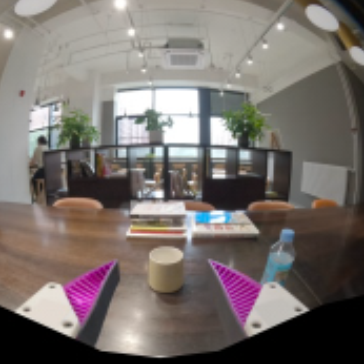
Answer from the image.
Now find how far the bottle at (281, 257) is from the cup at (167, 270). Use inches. Around 10.0 inches.
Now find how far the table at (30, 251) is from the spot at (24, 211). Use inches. Around 25.6 inches.
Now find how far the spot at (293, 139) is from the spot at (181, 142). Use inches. Around 155.6 inches.
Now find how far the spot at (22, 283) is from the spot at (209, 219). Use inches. Around 30.8 inches.
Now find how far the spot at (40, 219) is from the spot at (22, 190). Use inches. Around 96.7 inches.
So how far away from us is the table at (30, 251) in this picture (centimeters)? 46.0 centimeters.
